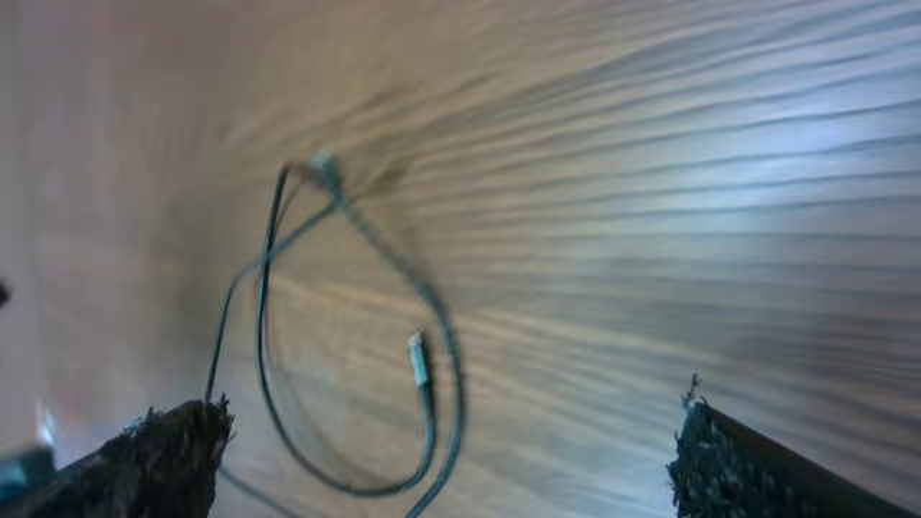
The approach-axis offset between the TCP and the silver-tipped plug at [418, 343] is 15.4 centimeters.
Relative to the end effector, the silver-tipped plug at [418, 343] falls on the left.
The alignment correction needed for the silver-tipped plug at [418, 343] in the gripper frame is 2.3 centimeters left and 8.7 centimeters down.
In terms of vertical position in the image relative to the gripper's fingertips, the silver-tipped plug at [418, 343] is further up.
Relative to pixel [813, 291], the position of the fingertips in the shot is lower.
